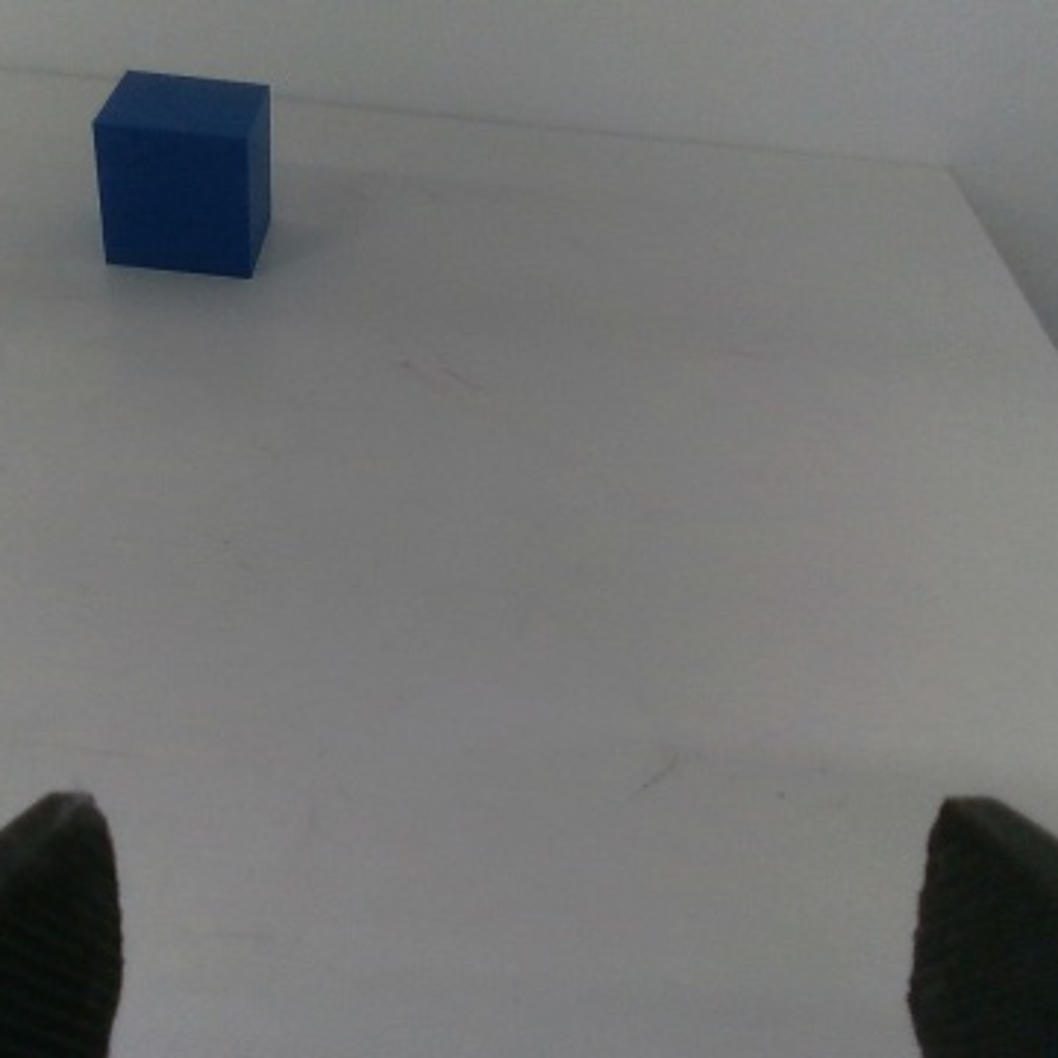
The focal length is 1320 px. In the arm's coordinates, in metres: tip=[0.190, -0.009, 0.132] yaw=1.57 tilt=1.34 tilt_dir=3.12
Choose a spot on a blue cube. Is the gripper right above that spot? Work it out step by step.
Blue cube: pixel (180, 174)
Spot straight below the gripper: below the image
Gap right in the image ≈ -0.096 m
Gap up in the image ≈ 0.359 m
Image right, in the arm's axes = (cos(yaw), sin(yaw)) = (cos(1.57), sin(1.57)) = (0.001, 1.000)
Image up, in the arm's axes = (-sin(yaw), cos(yaw)) = (-1.000, 0.001)
Move = gap right × image right + gap up × image up = -0.096 × (0.001, 1.000) + 0.359 × (-1.000, 0.001) = (-0.359, -0.096) m
Target = tip + move = (0.190, -0.009) + (-0.359, -0.096) = (-0.169, -0.105) m
Distance to move = √((-0.359)² + (-0.096)²) = 0.372 m
Lined up (within 0.02 m)? 0.372 ≥ 0.02, so no
